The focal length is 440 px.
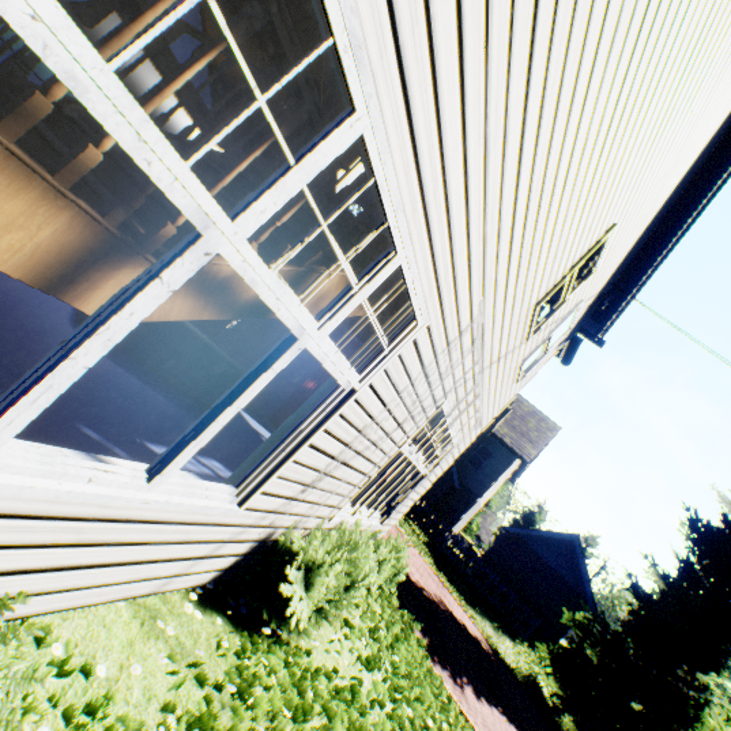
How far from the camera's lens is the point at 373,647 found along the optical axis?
17.1 ft

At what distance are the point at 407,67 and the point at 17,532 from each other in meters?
2.50

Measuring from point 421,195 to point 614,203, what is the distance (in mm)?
3902

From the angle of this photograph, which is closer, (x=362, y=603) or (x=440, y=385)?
(x=440, y=385)

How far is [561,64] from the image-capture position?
8.02ft

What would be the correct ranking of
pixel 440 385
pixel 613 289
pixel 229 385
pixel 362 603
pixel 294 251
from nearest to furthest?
pixel 294 251, pixel 440 385, pixel 362 603, pixel 229 385, pixel 613 289

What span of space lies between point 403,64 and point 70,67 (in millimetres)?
1149

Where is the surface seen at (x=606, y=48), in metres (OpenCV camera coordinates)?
(1.50, -1.97, 2.67)

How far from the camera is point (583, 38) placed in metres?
2.43

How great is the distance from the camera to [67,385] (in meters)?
1.66

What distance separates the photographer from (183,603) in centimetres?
342

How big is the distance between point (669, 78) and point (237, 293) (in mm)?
4202

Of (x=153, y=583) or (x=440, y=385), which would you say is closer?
(x=153, y=583)

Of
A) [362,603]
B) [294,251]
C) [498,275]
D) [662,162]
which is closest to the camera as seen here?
[294,251]

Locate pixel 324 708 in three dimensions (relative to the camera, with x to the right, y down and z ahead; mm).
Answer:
(-321, 2771, 3498)

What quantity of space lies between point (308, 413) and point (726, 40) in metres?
5.31

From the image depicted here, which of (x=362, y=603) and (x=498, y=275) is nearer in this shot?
(x=498, y=275)

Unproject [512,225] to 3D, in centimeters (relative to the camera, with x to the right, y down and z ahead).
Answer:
(117, -110, 340)

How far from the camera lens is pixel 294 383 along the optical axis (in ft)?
37.8

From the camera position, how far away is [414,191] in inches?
89.1

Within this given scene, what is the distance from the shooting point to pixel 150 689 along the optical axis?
257 centimetres

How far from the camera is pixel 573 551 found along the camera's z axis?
75.4 feet

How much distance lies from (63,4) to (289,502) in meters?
3.87
